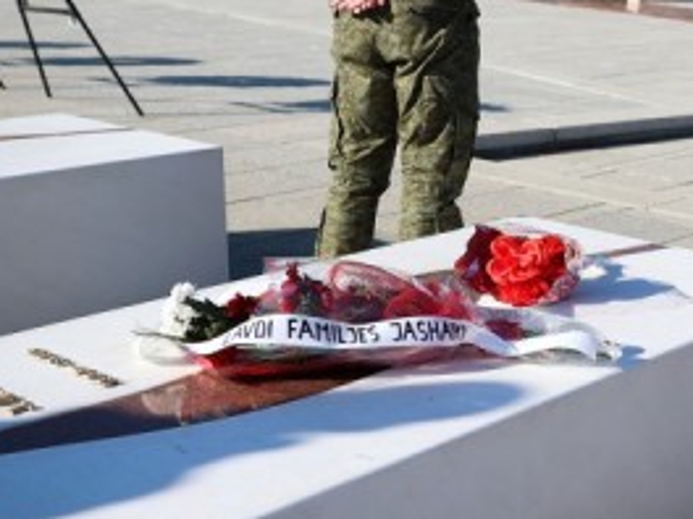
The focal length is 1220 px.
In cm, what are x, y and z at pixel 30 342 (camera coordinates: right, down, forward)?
(-71, 18, 287)

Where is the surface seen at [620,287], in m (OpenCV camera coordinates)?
(0.74, 0.08, 3.28)

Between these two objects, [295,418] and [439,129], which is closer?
[295,418]

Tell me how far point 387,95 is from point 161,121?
4.84 metres

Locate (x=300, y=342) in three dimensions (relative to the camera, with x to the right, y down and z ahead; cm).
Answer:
(-9, 17, 258)

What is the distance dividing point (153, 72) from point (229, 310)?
9105 millimetres

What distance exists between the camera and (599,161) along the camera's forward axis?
316 inches

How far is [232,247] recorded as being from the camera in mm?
5773

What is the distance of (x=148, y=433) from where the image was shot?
92.6 inches

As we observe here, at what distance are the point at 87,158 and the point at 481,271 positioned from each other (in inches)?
80.2

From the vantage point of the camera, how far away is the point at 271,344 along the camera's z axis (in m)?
2.59

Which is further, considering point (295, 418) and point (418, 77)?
point (418, 77)

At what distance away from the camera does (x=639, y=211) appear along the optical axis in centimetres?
660

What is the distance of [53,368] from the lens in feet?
8.84

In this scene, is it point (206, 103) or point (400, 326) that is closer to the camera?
point (400, 326)

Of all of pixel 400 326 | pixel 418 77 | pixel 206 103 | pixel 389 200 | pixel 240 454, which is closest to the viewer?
pixel 240 454

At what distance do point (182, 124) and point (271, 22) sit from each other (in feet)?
28.4

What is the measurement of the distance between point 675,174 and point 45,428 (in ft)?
19.4

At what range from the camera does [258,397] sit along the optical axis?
2.55 metres

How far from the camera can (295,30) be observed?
16.2 metres

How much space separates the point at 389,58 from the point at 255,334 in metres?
1.67

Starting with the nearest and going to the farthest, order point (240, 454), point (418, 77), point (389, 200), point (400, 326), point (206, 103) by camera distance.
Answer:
point (240, 454), point (400, 326), point (418, 77), point (389, 200), point (206, 103)

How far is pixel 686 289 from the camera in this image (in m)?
3.26
